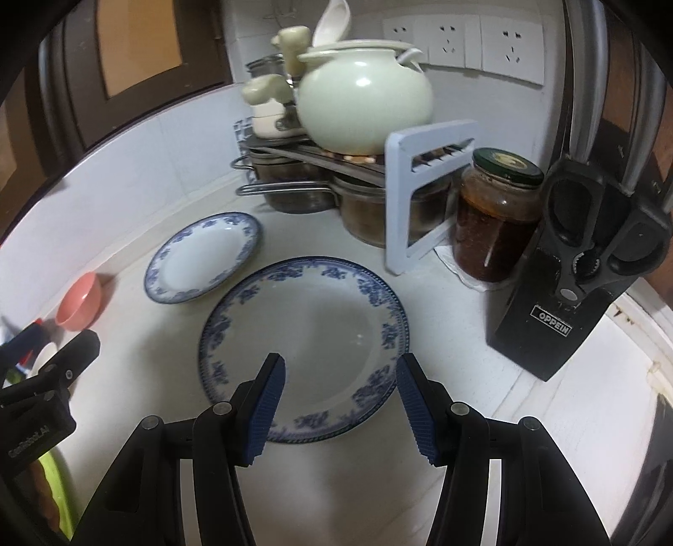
distance from camera to point x=141, y=367? Round it.
=> 24 cm.
How far apart are point x=191, y=266 and point x=446, y=212 in real space, point to point? Round it.
=> 39 cm.
How much distance separates the camera from point x=162, y=305? Round it.
=> 31 cm.
Estimate depth: point x=210, y=147. Round it.
=> 41 cm.
Which of point x=331, y=152 and point x=446, y=212 is at the front, depth-wise?
=> Point x=331, y=152.
Let me know the depth of point x=384, y=206. Round it.
=> 29 cm.
